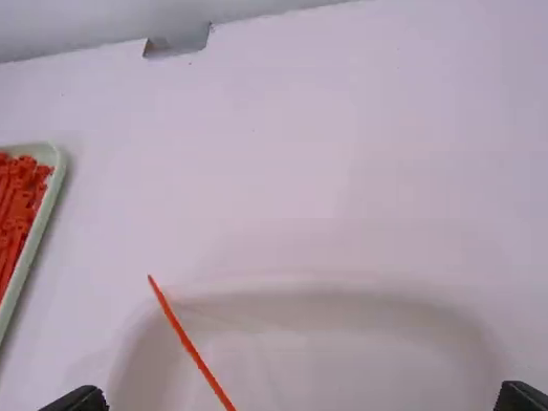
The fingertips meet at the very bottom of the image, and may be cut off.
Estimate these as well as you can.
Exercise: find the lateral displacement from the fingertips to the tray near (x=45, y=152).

21.4 cm left

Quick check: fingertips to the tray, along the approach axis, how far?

27.1 cm

